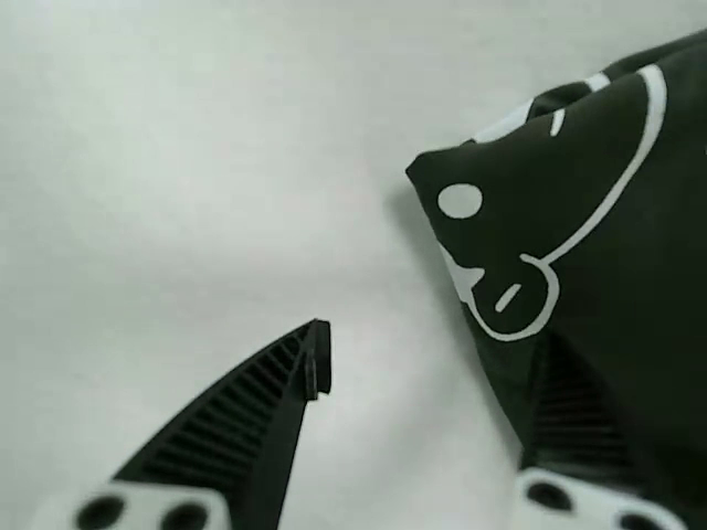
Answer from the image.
- depth of the surface at <466, 454>: 19 cm.
- deeper object, the surface at <357, 423> vs the surface at <498, 320>: The surface at <357, 423>.
- depth of the surface at <128, 53>: 16 cm.
- the surface at <126, 327> z distance from camera: 18 cm.
- dist the surface at <128, 53> to the surface at <210, 343>: 10 cm.
- the surface at <140, 383> distance from viewpoint: 19 cm.
